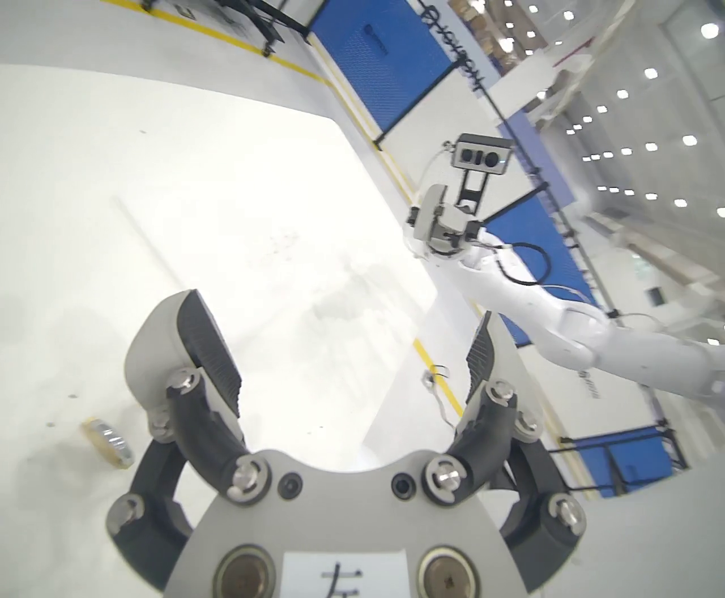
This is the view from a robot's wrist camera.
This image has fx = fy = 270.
depth reading for the padlock at x=106, y=444 (cm): 17
the surface at x=521, y=205 or the surface at x=59, y=167 farther away: surface at x=521, y=205
viewer distance to the surface at x=325, y=240 (cm): 50
the surface at x=359, y=85 depth estimate (cm): 290
camera-nearest of the surface at x=525, y=218 and the surface at x=73, y=77: surface at x=73, y=77
the surface at x=173, y=287 depth value (cm): 28
